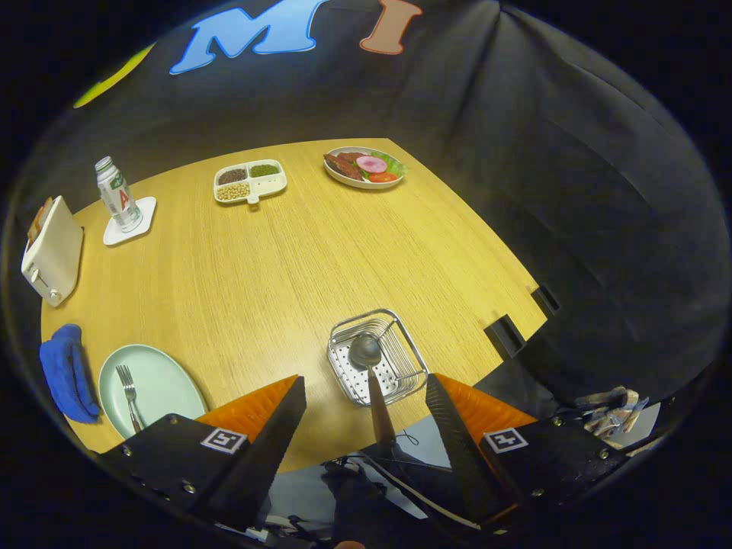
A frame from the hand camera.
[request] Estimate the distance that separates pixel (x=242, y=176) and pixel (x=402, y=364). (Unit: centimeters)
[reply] Roughly 55.4 centimeters
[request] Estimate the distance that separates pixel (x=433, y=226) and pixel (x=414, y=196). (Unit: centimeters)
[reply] Roughly 12.3 centimeters
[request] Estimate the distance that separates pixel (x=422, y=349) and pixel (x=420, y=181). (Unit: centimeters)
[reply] Roughly 52.8 centimeters
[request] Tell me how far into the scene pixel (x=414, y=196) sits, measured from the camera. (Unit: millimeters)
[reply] Roughly 577 millimeters
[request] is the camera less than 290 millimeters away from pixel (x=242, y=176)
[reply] No
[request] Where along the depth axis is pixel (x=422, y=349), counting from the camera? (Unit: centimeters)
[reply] Roughly 33.1 centimeters
